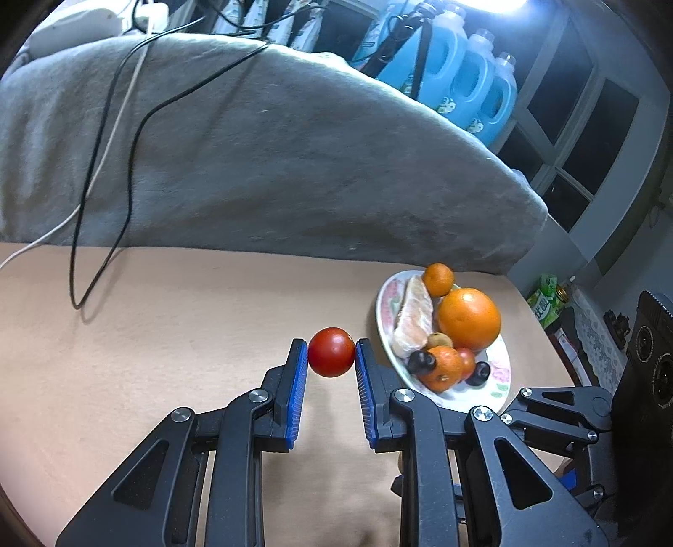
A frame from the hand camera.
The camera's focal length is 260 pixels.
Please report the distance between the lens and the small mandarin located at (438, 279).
The camera is 258 mm from the small mandarin located at (438, 279).
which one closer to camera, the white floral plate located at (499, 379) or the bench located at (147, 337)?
The bench is closest.
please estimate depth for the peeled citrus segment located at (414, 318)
Depth: 232 mm.
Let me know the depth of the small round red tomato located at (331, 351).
Roughly 119 mm from the viewpoint.
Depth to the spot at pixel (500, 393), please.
The camera is 202 mm from the spot at pixel (500, 393).
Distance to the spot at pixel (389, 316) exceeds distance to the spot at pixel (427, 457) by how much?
The spot at pixel (389, 316) is farther by 181 mm.
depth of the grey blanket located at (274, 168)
It's about 189 mm away.
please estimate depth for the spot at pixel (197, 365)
Depth: 156 mm.
